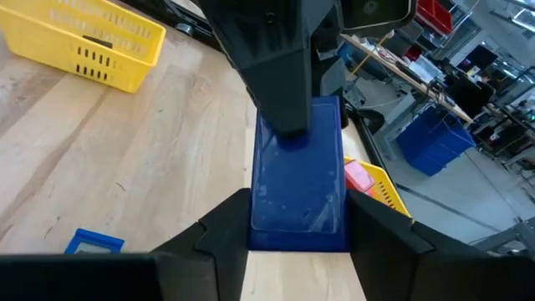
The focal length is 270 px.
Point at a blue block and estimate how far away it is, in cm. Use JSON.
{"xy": [298, 197], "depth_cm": 9.3}
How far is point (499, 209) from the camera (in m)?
3.627
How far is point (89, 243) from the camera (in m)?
0.204
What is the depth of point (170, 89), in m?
0.390
